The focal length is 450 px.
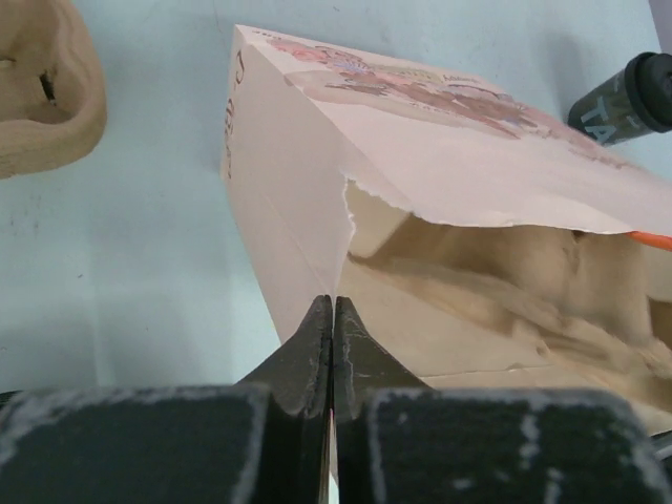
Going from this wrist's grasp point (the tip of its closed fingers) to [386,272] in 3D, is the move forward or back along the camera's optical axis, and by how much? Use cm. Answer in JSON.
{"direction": "forward", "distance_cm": 8.8}

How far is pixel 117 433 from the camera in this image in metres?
0.031

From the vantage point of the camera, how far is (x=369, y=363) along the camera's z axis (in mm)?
89

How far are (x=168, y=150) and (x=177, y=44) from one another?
0.303ft

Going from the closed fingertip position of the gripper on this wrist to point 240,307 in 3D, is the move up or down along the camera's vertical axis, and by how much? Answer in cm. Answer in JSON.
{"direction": "down", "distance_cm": 2.4}

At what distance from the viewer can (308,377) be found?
0.270ft

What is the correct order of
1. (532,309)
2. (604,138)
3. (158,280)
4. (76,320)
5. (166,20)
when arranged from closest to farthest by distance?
(532,309) → (76,320) → (158,280) → (166,20) → (604,138)

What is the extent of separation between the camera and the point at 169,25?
0.364m

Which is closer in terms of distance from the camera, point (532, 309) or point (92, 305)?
point (532, 309)

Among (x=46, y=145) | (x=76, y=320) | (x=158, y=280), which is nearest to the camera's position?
(x=46, y=145)

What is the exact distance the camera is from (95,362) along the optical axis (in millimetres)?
298

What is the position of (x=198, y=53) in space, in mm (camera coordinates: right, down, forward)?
(-112, -163, 370)

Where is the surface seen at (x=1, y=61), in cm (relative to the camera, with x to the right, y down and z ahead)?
(-20.7, -11.8, 27.8)

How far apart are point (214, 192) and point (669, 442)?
581 mm

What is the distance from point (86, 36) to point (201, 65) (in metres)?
0.114

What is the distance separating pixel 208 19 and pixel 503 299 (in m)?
0.330

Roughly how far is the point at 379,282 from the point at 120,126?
234mm

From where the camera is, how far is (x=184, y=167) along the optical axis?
34.7 centimetres

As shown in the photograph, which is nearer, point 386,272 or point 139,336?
point 386,272

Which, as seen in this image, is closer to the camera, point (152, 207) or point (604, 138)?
point (152, 207)

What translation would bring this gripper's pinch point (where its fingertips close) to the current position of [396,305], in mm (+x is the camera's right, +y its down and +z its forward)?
(31, 9, 80)

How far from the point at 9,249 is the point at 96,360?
0.090 metres

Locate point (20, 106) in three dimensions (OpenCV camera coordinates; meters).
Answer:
(-0.196, -0.090, 0.279)

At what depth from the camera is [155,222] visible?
331 mm

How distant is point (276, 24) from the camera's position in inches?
15.97

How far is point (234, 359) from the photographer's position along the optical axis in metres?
0.336

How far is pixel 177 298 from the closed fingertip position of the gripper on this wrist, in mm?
212
